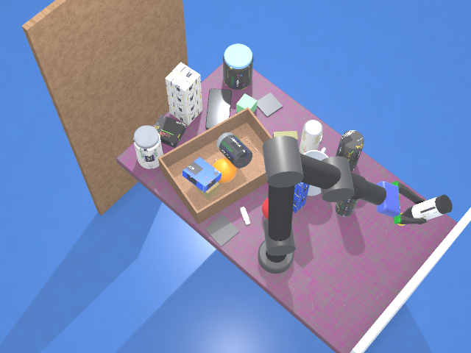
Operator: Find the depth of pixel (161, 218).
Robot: About 2.77 m
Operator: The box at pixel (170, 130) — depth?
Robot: About 2.05 m
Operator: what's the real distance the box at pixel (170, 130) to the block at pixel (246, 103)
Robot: About 0.24 m
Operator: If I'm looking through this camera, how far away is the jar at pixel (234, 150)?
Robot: About 1.92 m
